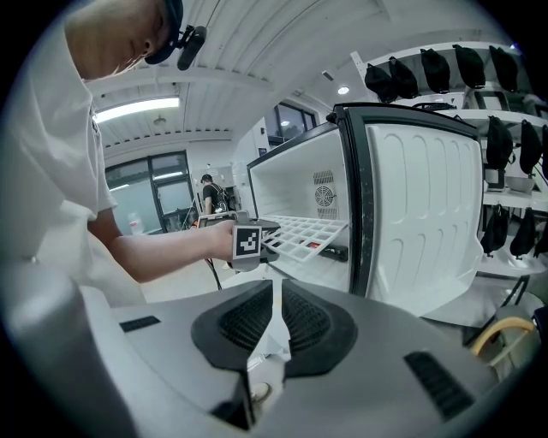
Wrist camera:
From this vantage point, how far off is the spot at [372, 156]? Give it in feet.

~0.5ft

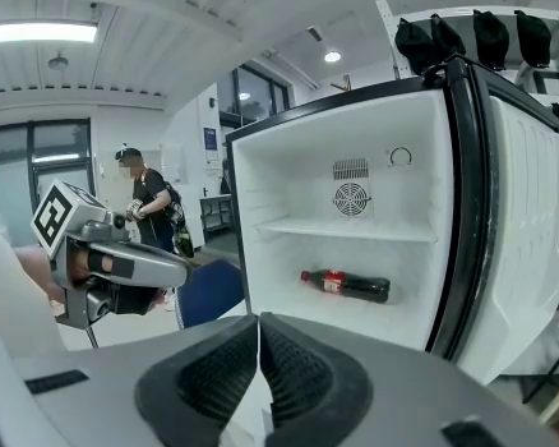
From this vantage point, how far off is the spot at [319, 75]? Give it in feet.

~15.0ft

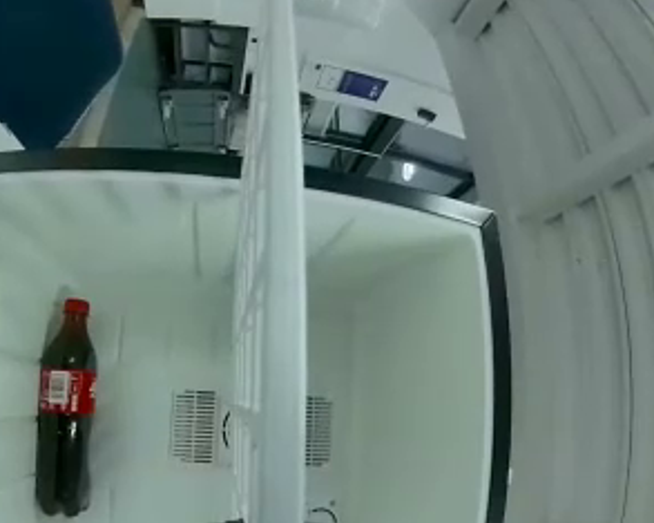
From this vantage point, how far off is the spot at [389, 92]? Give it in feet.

~12.2ft

